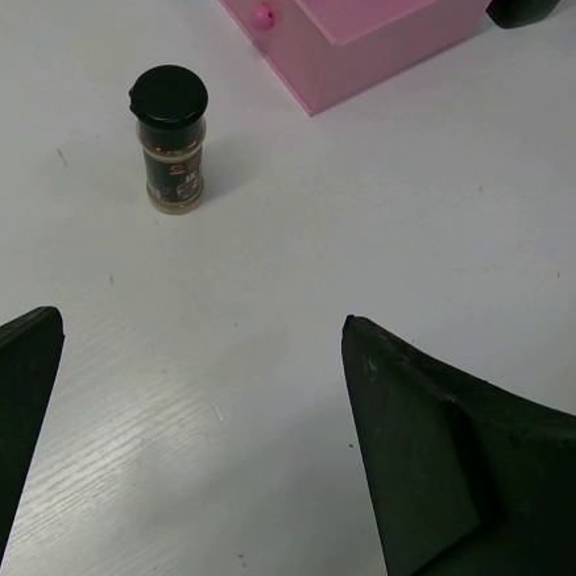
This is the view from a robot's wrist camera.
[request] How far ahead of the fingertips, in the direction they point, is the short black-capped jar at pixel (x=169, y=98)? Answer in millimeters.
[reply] 156 mm in the pointing direction.
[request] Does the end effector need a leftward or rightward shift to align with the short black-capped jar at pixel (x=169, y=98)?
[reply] Left, that's it.
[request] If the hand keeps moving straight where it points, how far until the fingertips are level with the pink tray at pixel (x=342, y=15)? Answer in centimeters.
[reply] About 35.2 cm.
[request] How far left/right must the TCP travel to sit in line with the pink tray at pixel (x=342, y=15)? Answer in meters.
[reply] 0.105 m right.
